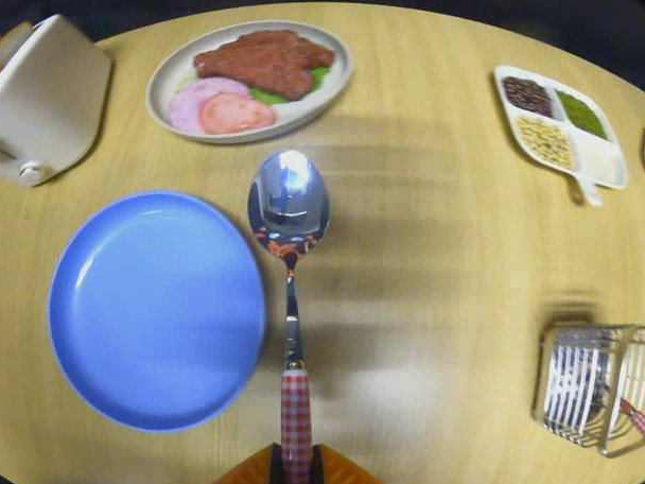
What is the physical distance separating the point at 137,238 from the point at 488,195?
0.978 ft

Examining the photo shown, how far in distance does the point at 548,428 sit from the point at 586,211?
0.227m

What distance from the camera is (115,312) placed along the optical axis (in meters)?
0.250

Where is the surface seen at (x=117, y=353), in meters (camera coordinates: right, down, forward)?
(-0.172, 0.100, 0.240)

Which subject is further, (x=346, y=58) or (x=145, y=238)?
(x=346, y=58)

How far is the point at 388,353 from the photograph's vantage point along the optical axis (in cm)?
24.0

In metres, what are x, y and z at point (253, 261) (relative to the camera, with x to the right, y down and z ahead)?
(-0.047, 0.015, 0.234)

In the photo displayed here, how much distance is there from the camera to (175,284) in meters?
0.255

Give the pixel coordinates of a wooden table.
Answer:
(437, 264)

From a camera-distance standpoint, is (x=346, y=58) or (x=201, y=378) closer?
(x=201, y=378)

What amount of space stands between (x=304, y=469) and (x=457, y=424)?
0.173 metres

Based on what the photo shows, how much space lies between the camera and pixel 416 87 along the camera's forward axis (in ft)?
1.026

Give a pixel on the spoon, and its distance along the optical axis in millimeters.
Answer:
(290, 222), 151 millimeters

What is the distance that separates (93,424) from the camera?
0.233m

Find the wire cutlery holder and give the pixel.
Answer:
[608, 386]

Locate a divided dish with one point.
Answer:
(557, 121)

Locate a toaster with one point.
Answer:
(31, 104)

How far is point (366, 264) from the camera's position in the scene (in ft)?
0.855

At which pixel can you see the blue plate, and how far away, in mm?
[157,310], 251 mm

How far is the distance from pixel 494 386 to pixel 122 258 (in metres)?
0.330

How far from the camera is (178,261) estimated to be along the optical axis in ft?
0.850

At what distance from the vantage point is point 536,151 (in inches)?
10.90
